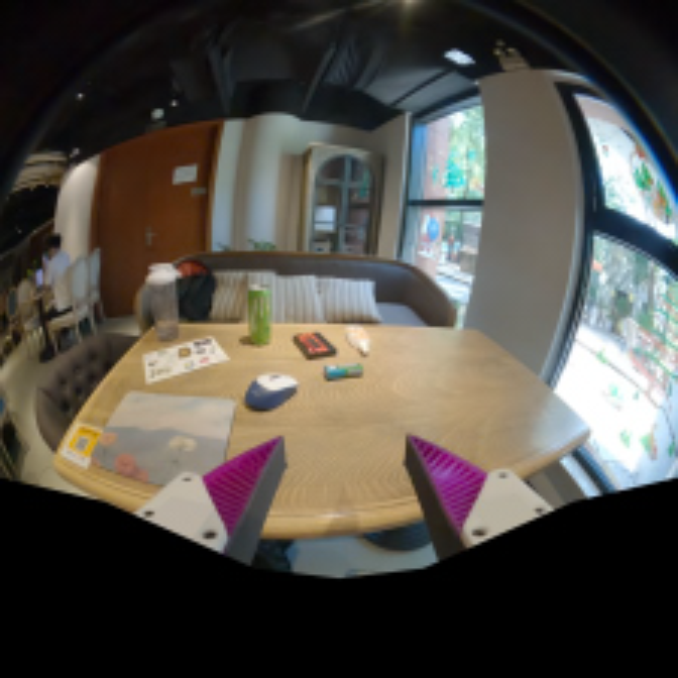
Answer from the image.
Could you estimate how far the point @ (152, 443) is from the camera (m)? Digits only.
Answer: 0.32
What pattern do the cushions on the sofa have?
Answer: The cushions have stripes.
What is the depth value of the spot at pixel (237, 137) (m)? Digits only.
Answer: 2.25
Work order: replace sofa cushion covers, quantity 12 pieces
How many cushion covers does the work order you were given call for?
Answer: The work order calls for 12 pieces.
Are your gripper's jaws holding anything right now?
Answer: No, they're empty.
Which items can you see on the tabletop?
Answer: A clear bottle, green can, computer mouse, mouse pad, sticker-covered sheet, yellow card, black-and-red item, small teal item and small white item.
What's the length of the vector from the green can @ (258, 313) to the point @ (152, 443) (m)? Digits only.
Answer: 0.40
